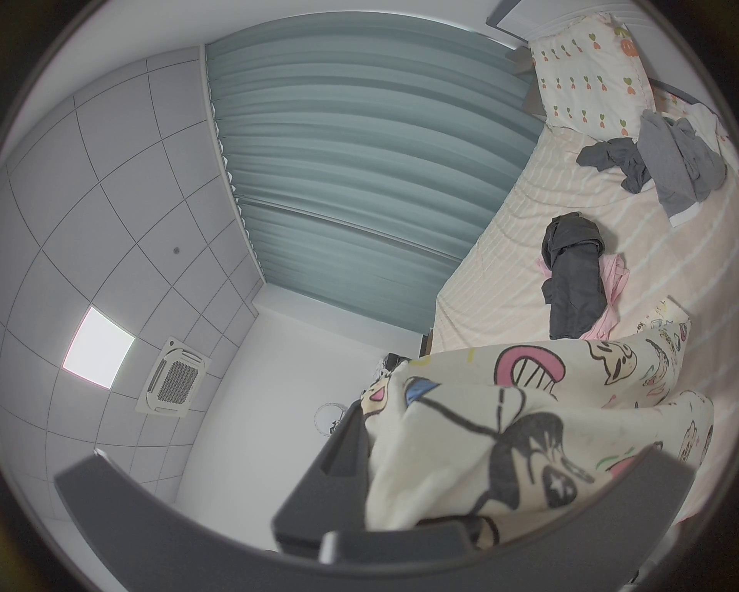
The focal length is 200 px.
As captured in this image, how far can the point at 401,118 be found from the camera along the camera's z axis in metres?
1.033

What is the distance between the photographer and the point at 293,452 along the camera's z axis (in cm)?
234.1

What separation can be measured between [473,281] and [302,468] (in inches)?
126.34

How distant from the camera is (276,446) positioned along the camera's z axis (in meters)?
2.343

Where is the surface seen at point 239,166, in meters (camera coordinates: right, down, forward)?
(-1.329, -1.336, 1.601)

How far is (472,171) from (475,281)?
0.788m

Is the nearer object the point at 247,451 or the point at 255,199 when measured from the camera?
the point at 255,199

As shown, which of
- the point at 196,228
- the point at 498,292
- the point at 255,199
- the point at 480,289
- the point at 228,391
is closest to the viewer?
the point at 498,292

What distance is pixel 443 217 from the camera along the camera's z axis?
1.535m

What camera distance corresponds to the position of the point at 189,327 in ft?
6.104

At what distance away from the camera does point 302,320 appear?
3.071 meters

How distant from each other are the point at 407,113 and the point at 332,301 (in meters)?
2.629

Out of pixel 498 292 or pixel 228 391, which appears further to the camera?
pixel 228 391

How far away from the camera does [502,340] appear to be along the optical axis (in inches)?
29.30

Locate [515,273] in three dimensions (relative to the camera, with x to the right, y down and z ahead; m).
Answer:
(0.668, -0.103, 0.776)

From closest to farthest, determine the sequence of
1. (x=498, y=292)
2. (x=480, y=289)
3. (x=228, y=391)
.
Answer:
(x=498, y=292)
(x=480, y=289)
(x=228, y=391)

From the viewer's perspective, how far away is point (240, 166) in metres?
1.603

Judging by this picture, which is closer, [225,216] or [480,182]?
[480,182]

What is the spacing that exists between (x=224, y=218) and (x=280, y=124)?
52.24 inches

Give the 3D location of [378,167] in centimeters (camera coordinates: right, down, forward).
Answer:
(7.4, -99.0, 136.1)

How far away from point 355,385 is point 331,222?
2350mm

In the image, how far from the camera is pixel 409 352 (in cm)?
301.2

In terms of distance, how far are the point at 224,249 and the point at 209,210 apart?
22.02 inches
